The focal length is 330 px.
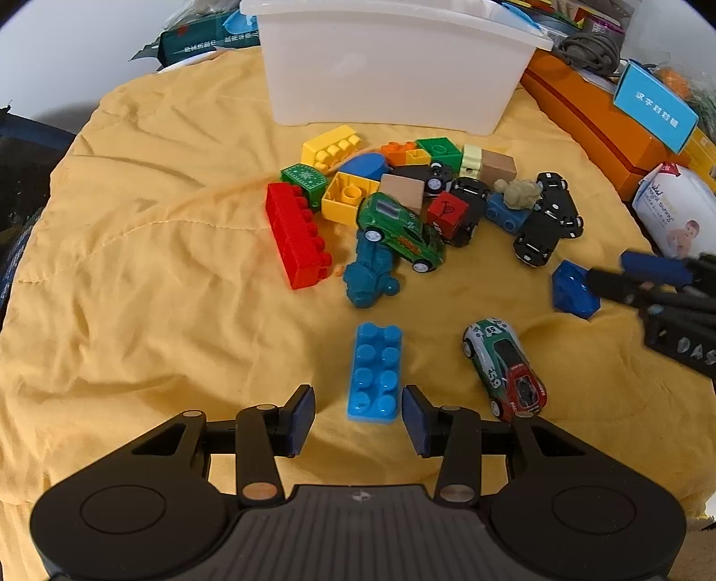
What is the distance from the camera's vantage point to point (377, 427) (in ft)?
0.537

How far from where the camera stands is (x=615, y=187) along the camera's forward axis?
28.2 centimetres

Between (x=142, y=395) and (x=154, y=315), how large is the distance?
2.08 inches

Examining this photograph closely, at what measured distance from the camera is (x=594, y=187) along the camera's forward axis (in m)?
0.268

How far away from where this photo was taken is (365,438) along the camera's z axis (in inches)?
6.34

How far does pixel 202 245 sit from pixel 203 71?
30.1 cm

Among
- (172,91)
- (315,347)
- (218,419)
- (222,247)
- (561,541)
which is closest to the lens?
(561,541)

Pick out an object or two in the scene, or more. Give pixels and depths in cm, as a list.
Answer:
- orange box (582,116): 29.3 cm
- light blue studded brick (376,373): 15.9 cm
- red brick (298,242): 18.6 cm
- green car (401,230): 18.9 cm
- yellow cloth (134,268): 19.4 cm

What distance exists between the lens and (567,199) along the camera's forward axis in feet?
0.770

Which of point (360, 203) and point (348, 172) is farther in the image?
point (348, 172)

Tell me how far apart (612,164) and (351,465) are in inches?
16.21

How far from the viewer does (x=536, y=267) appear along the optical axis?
21.7 centimetres

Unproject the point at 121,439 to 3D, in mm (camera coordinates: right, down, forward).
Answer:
(-130, 66, 142)

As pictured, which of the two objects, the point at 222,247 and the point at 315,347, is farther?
the point at 222,247

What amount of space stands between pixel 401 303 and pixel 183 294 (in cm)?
13.5

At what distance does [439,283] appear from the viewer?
0.682 ft

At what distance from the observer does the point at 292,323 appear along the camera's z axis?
0.188m

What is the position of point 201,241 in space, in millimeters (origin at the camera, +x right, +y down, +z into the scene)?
(-106, -53, 207)
